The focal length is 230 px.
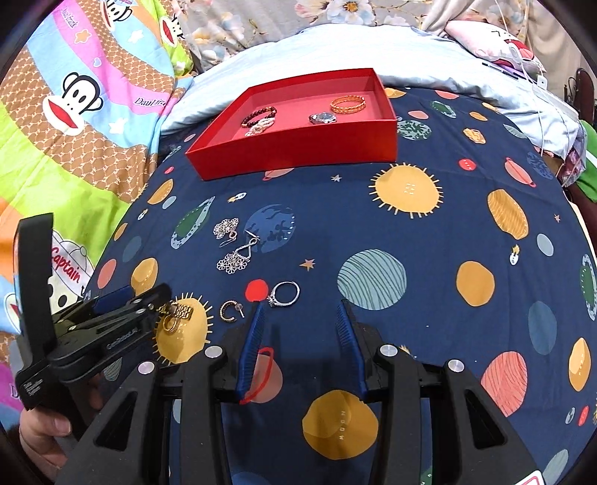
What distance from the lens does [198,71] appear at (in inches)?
31.39

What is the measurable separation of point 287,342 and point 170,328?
0.109m

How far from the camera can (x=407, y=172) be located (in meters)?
0.199

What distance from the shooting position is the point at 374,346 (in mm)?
82

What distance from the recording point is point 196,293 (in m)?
0.187

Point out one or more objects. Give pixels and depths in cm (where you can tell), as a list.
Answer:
- bead bracelet [257, 116]
- red tray [298, 149]: 21.9 cm
- pale blue pillow [298, 56]: 50.1 cm
- gold hoop earring [230, 311]
- watch [322, 118]: 26.0 cm
- gold bangle [348, 105]

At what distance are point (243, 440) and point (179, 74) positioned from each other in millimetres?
1167

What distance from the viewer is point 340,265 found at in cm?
16.9

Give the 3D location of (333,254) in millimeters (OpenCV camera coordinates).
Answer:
(26, 3, 175)

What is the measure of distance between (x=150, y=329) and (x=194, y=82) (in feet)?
3.113

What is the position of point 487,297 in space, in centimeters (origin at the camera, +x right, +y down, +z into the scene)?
(13.4, 3.3, 12.2)

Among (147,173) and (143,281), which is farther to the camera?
(147,173)

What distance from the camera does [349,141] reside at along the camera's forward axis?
7.85 inches

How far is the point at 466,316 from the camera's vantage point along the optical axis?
0.121 meters

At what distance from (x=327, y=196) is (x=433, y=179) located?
0.107m

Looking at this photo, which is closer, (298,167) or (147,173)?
(298,167)

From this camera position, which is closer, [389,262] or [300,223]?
[389,262]

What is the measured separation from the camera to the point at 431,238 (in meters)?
0.159
